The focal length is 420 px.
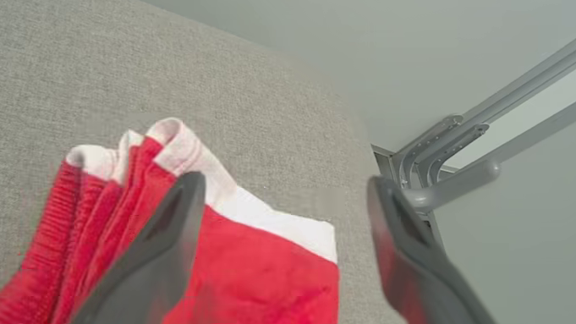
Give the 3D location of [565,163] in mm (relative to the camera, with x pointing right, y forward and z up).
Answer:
(435, 639, -2)

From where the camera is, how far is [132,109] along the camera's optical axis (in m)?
0.236

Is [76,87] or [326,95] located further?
[326,95]

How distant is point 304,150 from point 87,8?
17.1 cm

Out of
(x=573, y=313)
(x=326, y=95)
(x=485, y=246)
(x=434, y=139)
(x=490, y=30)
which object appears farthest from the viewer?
(x=434, y=139)

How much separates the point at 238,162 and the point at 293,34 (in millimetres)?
432

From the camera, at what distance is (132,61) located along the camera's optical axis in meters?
0.256

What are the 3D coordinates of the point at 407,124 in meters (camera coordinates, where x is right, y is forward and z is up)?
(0.252, 0.875, 0.080)

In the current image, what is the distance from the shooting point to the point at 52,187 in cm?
18.4

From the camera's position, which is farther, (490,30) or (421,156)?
(421,156)

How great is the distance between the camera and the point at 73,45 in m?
0.237

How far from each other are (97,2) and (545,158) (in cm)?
68.2

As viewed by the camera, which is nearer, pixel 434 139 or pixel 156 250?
pixel 156 250

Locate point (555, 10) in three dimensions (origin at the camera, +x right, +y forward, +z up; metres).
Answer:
(0.418, 0.636, 0.238)

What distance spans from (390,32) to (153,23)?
46.2 cm

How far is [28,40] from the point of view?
222 mm

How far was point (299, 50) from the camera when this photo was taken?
26.44 inches

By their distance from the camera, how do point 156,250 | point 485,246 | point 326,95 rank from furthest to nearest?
point 485,246
point 326,95
point 156,250

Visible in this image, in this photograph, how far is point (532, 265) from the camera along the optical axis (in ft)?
2.157

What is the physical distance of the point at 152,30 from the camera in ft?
0.927

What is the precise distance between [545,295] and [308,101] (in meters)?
0.543

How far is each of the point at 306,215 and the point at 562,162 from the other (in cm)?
56.0

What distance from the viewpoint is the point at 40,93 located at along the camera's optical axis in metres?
0.209
